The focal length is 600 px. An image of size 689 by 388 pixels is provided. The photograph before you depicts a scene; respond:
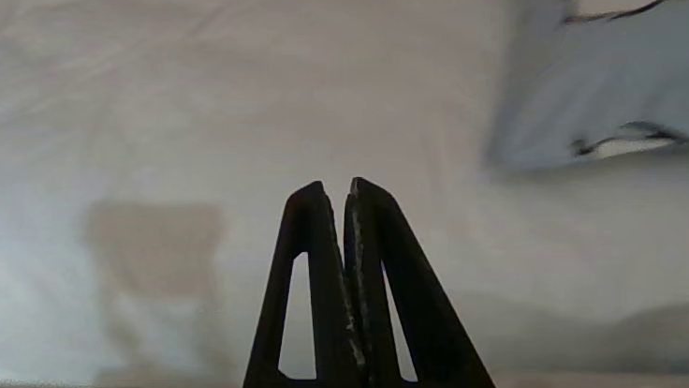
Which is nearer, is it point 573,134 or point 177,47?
point 573,134

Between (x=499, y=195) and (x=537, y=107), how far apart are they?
84mm

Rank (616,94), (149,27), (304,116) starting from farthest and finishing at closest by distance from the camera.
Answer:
(149,27), (304,116), (616,94)

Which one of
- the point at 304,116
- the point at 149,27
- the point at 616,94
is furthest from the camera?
the point at 149,27

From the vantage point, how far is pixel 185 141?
0.627 meters

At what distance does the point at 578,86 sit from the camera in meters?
0.524

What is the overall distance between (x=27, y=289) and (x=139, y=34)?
1.191ft

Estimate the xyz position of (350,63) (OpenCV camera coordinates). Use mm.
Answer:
(5, -149, 703)

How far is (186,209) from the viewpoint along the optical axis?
0.575 meters

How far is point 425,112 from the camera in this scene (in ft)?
2.086

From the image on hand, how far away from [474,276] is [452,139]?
5.80 inches

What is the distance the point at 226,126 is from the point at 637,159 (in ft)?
1.308

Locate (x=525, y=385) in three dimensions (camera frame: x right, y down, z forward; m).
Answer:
(0.155, 0.165, 0.523)

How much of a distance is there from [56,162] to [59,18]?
12.17 inches

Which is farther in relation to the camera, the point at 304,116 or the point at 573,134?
the point at 304,116

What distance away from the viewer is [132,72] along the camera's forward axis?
71.3 centimetres

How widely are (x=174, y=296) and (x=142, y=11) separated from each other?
44.2 centimetres

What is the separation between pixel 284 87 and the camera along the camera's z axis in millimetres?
677

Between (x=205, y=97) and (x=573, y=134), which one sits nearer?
(x=573, y=134)

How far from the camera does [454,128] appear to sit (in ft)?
2.020

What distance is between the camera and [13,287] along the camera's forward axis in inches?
23.01

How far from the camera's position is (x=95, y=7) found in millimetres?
836

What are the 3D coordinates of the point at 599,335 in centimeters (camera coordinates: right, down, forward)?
(22.2, 12.5, 53.7)
